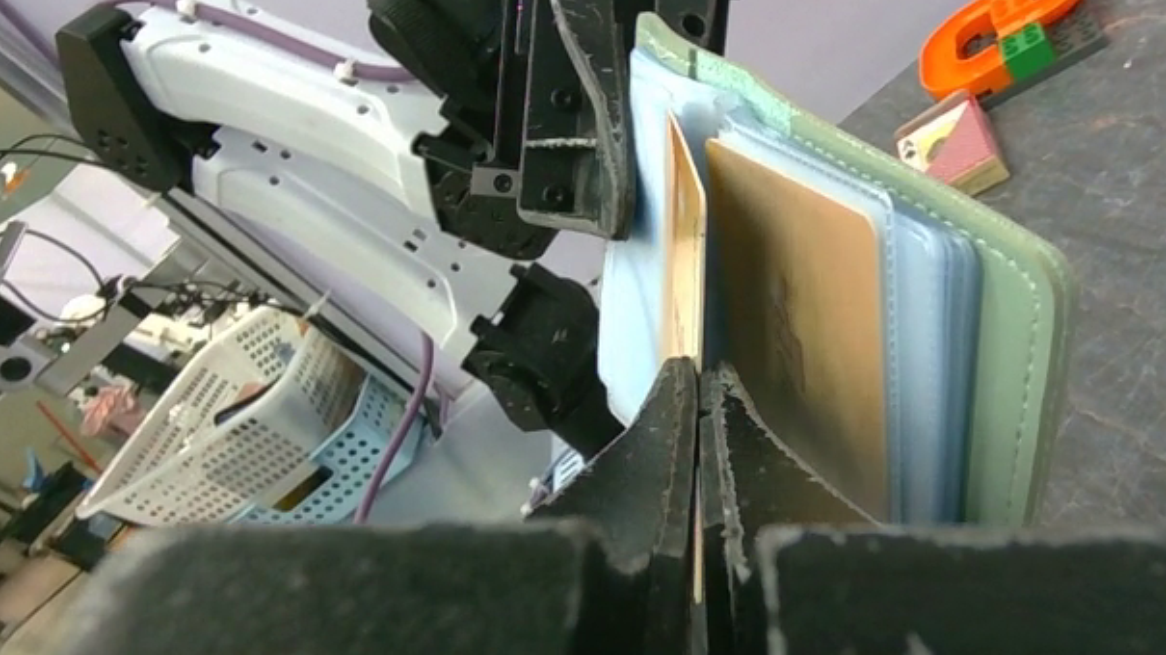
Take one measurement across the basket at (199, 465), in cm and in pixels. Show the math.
Real size ≈ 25.1 cm
Edge pixels: (145, 525), (319, 334)
Size in pixels = √((319 − 145)² + (525 − 334)²) = 258 px
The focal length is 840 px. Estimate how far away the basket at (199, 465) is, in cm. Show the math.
Distance from the camera = focal length × real size ÷ size in pixels = 840 × 25.1 ÷ 258 = 81.7 cm
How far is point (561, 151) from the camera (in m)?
0.26
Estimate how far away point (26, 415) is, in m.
4.46
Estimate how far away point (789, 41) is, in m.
0.80
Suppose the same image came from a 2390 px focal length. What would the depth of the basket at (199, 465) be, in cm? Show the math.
Distance from the camera = focal length × real size ÷ size in pixels = 2390 × 25.1 ÷ 258 = 232.5 cm
